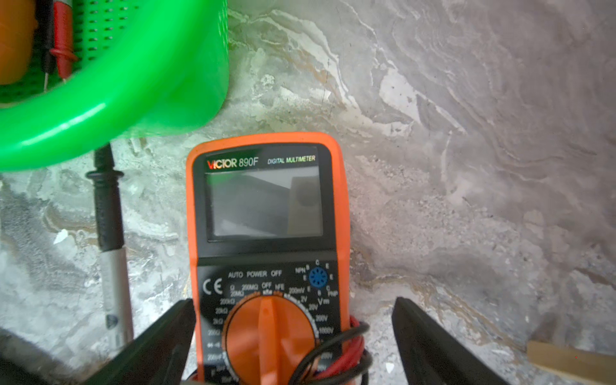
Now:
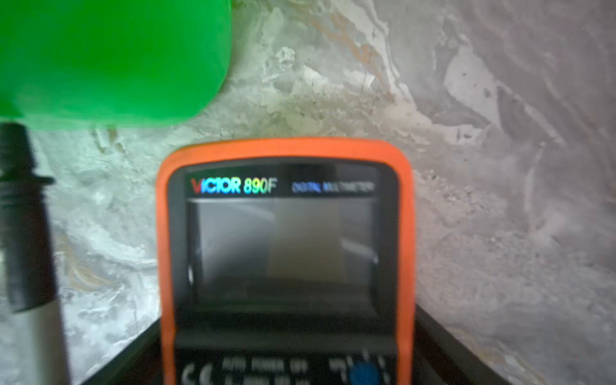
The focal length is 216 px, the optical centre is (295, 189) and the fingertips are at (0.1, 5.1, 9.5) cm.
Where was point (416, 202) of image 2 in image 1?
[364, 178]
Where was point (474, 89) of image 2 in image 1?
[400, 97]
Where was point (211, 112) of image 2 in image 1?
[215, 123]
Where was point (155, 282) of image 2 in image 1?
[176, 249]
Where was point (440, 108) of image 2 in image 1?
[378, 111]
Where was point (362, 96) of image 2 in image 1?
[323, 106]
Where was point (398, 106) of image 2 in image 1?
[348, 111]
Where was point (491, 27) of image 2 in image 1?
[409, 54]
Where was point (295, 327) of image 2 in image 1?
[275, 249]
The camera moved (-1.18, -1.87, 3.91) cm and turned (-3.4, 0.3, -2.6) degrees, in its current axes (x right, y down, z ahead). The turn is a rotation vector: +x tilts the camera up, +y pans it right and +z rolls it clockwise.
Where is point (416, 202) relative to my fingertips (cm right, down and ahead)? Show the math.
Same point in image 1: (364, 178)
Lens distortion: small
With the camera's turn undone = (364, 178) rotated by (3.4, -0.3, 2.6) degrees = (364, 168)
Disparity in x = 364 - 416 = -52 px
Pixels from centre = 364 - 295 = 69 px
Depth = (focal length * move right - pixels from centre * move ahead) / disparity = (216 * (-1.18) - 69 * 3.91) / (-52) = (-254.88 - 269.79) / (-52) = -524.67 / (-52) = 10.1 cm
Right of the camera = (x - centre x) * depth / focal length = (416 - 295) * 10.1 / 216 = 5.7 cm
Down from the camera = (y - centre y) * depth / focal length = (202 - 189) * 10.1 / 216 = 0.6 cm
From the fingertips = (right, down, depth) - fingertips = (5.7, 0.6, 10.1) - (0.1, 5.1, 9.5) = (5.6, -4.5, 0.6) cm
Between the fingers? no
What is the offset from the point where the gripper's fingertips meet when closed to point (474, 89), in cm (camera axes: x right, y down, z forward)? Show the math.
Same point in image 1: (400, 97)
Lens distortion: small
With the camera's turn undone = (400, 97) rotated by (3.4, -0.3, 2.6) degrees = (406, 87)
Disparity in x = 406 - 474 = -68 px
Pixels from centre = 406 - 295 = 111 px
Depth = (focal length * move right - pixels from centre * move ahead) / disparity = (216 * (-1.18) - 111 * 3.91) / (-68) = (-254.88 - 434.01) / (-68) = -688.89 / (-68) = 10.1 cm
Right of the camera ≈ 8.4 cm
Down from the camera ≈ -4.4 cm
From the fingertips = (right, down, depth) - fingertips = (8.4, -4.4, 10.1) - (0.1, 5.1, 9.5) = (8.3, -9.5, 0.6) cm
Between the fingers? no
